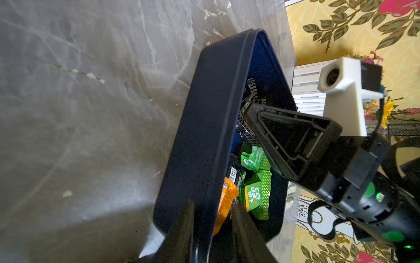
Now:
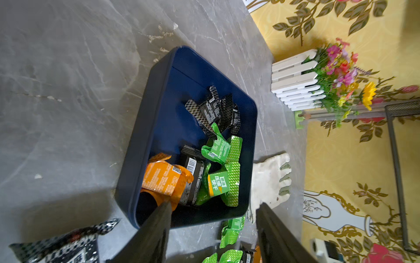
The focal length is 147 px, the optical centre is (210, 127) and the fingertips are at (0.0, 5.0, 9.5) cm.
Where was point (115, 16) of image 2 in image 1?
out of view
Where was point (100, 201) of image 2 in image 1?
[140, 222]
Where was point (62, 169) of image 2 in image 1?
[99, 182]
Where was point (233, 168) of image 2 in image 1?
[264, 177]
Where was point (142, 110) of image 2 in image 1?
[191, 105]
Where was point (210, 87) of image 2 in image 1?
[249, 79]
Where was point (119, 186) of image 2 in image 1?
[159, 202]
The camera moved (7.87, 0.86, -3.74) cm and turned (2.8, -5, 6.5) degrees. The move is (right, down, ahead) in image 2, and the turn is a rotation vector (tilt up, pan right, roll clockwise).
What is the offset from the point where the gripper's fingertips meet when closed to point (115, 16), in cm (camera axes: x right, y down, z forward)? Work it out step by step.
Match in image 1: out of view, so can't triangulate
Estimated depth ≈ 17.2 cm
Right of the camera ≈ -11.2 cm
Down from the camera ≈ -12.2 cm
Offset = (right, down, depth) − fingertips = (-11.2, -12.2, 17.2) − (0.0, 5.0, 9.5) = (-11.2, -17.2, 7.7) cm
Between the fingers? no
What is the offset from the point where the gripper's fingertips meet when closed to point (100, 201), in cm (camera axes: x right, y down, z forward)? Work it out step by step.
Match in image 1: (140, 222)
Lens distortion: small
Without the rotation = (140, 222) rotated by (-2.8, 5, -6.5) degrees = (164, 236)
Shift in x = 164 − 100 = 64 px
Pixels from centre = 164 − 210 = -46 px
Depth = (focal length × move right − pixels from centre × move ahead) / shift = (147 × 7.87 − (-46) × (-3.74)) / 64 = (1156.89 − 172.04) / 64 = 984.85 / 64 = 15.4 cm
Right of the camera ≈ -11.6 cm
Down from the camera ≈ 7.2 cm
Offset = (right, down, depth) − fingertips = (-11.6, 7.2, 15.4) − (0.0, 5.0, 9.5) = (-11.6, 2.2, 5.9) cm
Between the fingers? no
